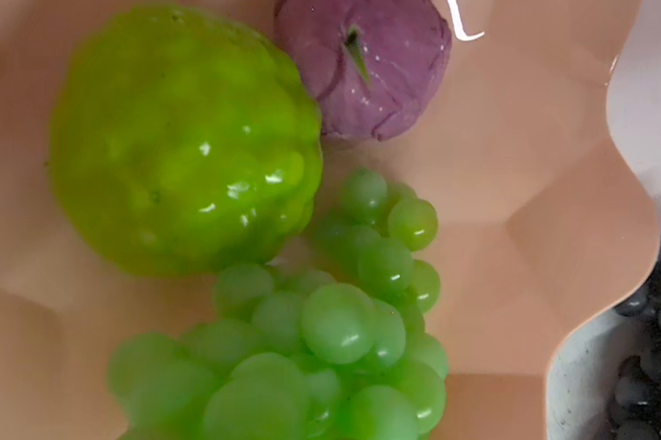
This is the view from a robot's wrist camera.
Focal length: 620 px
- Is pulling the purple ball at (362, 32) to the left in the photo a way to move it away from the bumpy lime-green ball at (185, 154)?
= no
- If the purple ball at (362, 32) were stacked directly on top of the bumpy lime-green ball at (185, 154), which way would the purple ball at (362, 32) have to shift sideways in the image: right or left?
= left
